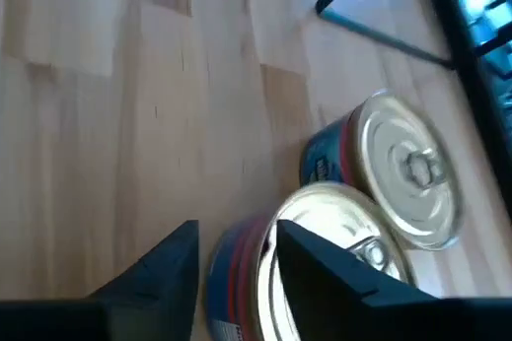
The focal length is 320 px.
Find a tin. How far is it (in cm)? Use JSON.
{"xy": [378, 152], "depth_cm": 15.6}
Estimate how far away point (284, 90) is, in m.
0.200
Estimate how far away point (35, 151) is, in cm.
12.1
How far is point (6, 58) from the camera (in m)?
0.125
